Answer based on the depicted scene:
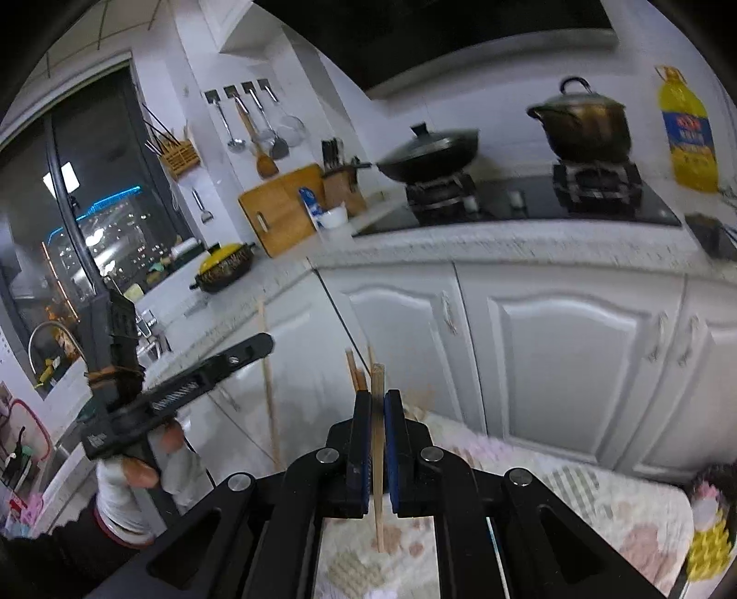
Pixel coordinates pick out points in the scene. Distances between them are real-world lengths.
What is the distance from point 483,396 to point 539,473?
396mm

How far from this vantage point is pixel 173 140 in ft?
2.523

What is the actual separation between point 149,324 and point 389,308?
0.877 meters

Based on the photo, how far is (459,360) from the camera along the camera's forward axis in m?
0.681

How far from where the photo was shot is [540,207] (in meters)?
0.434

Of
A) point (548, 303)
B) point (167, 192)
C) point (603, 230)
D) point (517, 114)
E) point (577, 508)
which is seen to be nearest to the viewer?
point (577, 508)

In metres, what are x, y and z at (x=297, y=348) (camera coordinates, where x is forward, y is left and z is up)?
(0.818, 0.219, -0.062)

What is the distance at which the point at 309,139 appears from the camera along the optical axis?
1010 millimetres

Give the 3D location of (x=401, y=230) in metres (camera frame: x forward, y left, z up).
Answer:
(0.614, -0.069, 0.219)

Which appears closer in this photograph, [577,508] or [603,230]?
[577,508]

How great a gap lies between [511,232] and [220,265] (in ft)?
2.961

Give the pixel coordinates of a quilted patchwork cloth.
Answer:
(599, 498)

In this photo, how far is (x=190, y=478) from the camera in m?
0.172

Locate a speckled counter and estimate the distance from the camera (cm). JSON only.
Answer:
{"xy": [507, 244], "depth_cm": 39.5}

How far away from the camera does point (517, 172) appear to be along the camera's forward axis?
74.1 centimetres

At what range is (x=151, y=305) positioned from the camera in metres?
0.893

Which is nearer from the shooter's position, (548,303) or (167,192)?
(548,303)

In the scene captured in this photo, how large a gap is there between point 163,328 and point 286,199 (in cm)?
70.3

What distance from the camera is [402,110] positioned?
838mm
